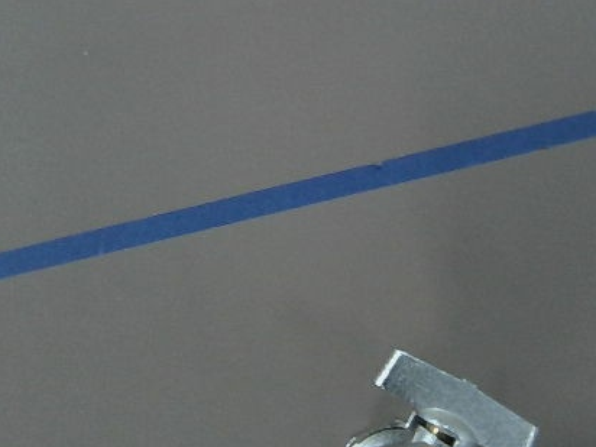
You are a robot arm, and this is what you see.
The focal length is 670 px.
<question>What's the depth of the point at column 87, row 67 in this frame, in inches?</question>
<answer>10.7 in</answer>
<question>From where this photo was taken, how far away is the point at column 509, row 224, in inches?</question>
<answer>9.8 in</answer>
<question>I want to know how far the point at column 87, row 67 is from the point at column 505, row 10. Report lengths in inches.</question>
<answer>6.6 in</answer>
